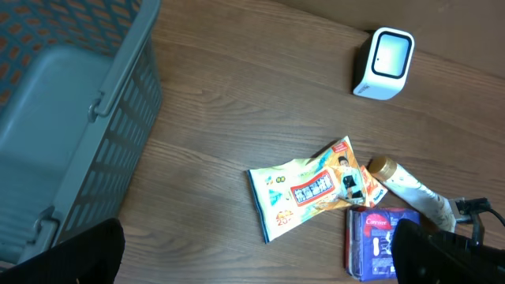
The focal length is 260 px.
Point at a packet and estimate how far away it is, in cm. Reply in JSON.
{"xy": [304, 185], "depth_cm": 47.6}
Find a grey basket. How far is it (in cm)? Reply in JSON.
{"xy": [81, 87], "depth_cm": 46.2}
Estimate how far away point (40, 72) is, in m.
0.46
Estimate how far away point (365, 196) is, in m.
0.47
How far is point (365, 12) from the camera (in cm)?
55.2
